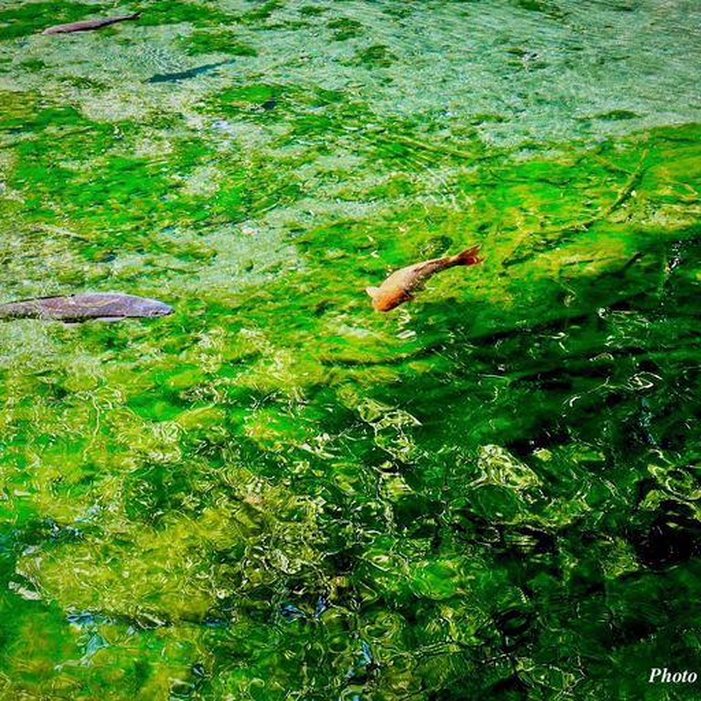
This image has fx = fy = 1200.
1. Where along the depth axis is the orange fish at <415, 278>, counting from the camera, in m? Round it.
~4.40 metres
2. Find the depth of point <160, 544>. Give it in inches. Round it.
~143 inches
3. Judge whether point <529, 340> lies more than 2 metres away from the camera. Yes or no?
yes
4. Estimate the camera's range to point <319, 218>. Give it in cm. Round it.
~481 centimetres
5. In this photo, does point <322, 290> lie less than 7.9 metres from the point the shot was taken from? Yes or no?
yes
